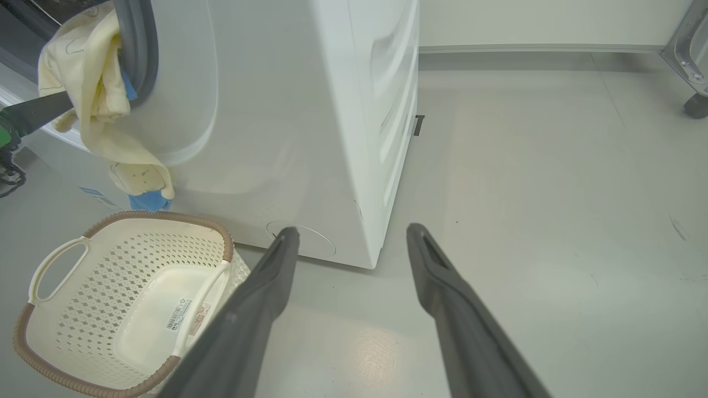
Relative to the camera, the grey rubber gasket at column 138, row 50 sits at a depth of 9 inches.
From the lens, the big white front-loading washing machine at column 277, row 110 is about 8 inches away.
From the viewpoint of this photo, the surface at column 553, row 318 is 13 inches away.
